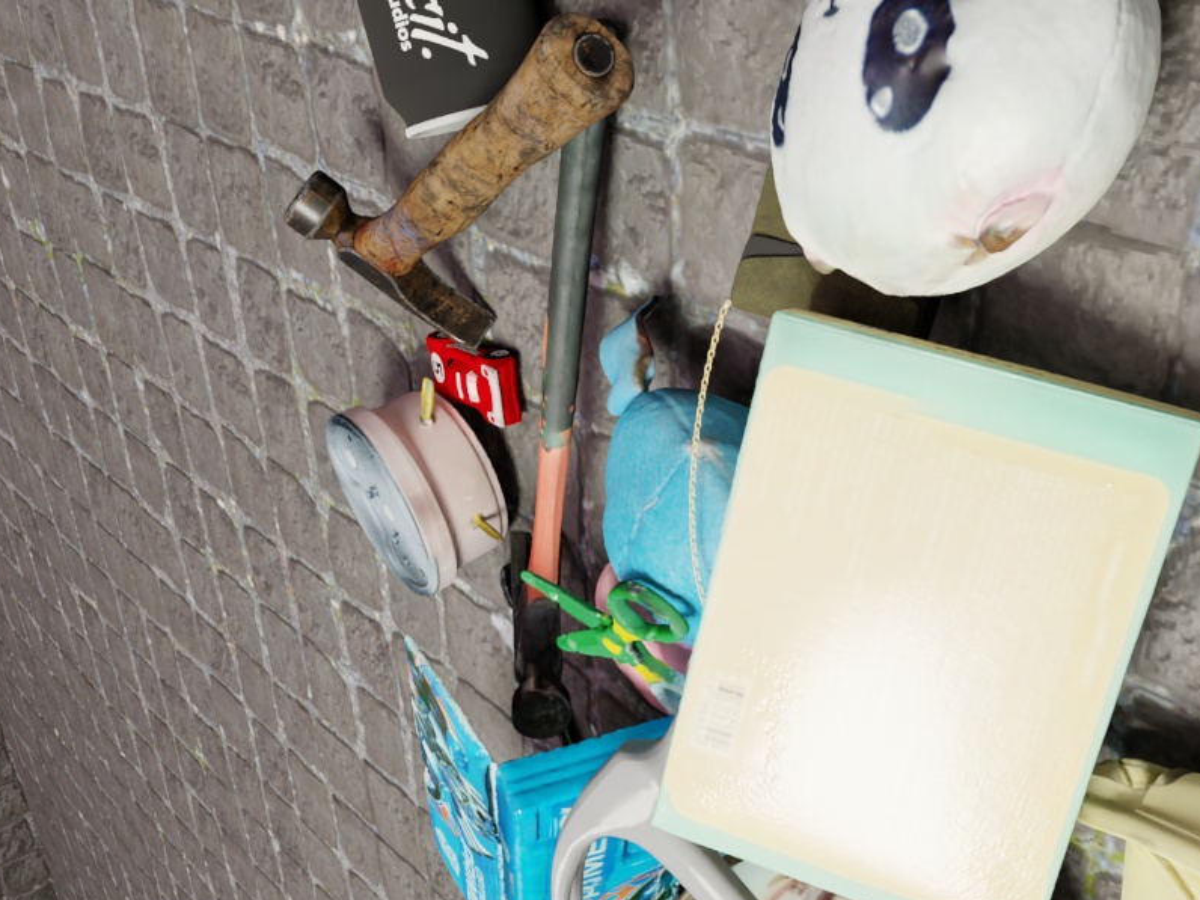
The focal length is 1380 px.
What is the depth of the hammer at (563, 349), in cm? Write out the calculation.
Edge pixels: (572, 139), (536, 740)
Real span parallel to the image plane ~ 29.0 cm
Apparent span = sqrt((572 - 536)**2 + (740 - 139)**2) = 602 px
Depth = focal length * real span / apparent span = 1380 * 29.0 / 602 = 66.5 cm
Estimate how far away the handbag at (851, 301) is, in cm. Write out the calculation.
Edge pixels: (933, 300), (700, 595)
Real span parallel to the image plane ~ 13.8 cm
Apparent span = sqrt((933 - 700)**2 + (595 - 300)**2) = 376 px
Depth = focal length * real span / apparent span = 1380 * 13.8 / 376 = 50.6 cm
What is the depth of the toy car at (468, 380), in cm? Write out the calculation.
Edge pixels: (432, 379), (519, 379)
Real span parallel to the image plane ~ 4.9 cm
Apparent span = 519 - 432 = 87 px
Depth = focal length * real span / apparent span = 1380 * 4.9 / 87 = 77.7 cm
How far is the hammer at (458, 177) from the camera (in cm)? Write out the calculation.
Edge pixels: (587, 15), (409, 312)
Real span parallel to the image plane ~ 15.0 cm
Apparent span = sqrt((587 - 409)**2 + (312 - 15)**2) = 346 px
Depth = focal length * real span / apparent span = 1380 * 15.0 / 346 = 59.8 cm
